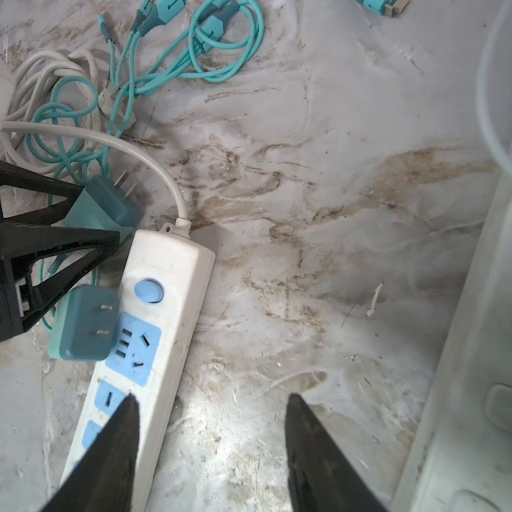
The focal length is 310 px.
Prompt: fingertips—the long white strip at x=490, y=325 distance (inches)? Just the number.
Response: 4.7

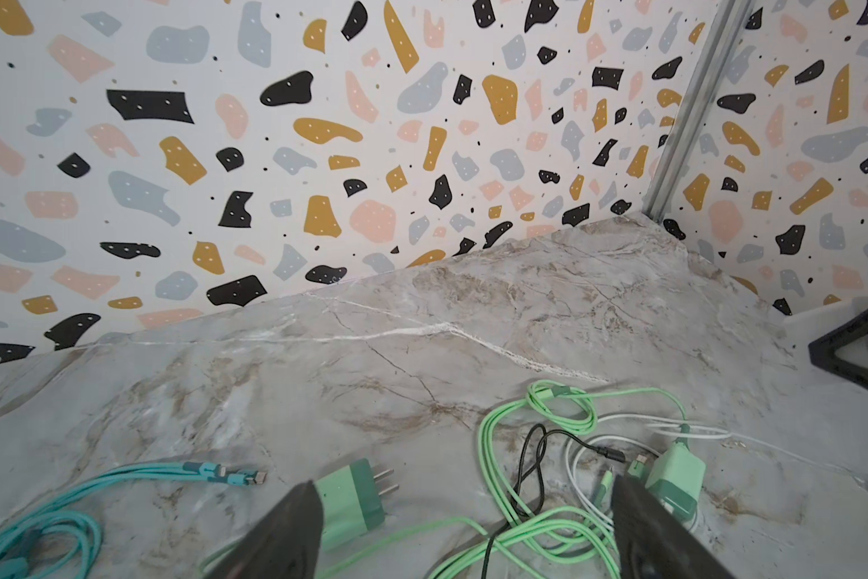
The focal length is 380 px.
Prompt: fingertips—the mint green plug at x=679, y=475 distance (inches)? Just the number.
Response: 9.9

